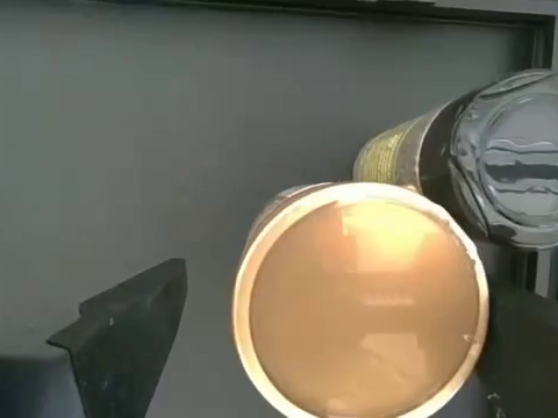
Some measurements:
please estimate depth for pixel (552, 42)
A) 37.3 centimetres B) 17.4 centimetres
B
Length of the straight line joining pixel (59, 303) and the round tan-lidded spice jar at (362, 295)?
A) 11.5 centimetres B) 17.2 centimetres
B
Could you estimate how far the round tan-lidded spice jar at (362, 295) is from the camera?
A) 17.3 centimetres B) 8.2 centimetres
B
Report the point-to-point distance between pixel (552, 42) and pixel (183, 237).
A) 44.1 centimetres B) 96.9 centimetres C) 20.1 centimetres D) 213.0 centimetres
C
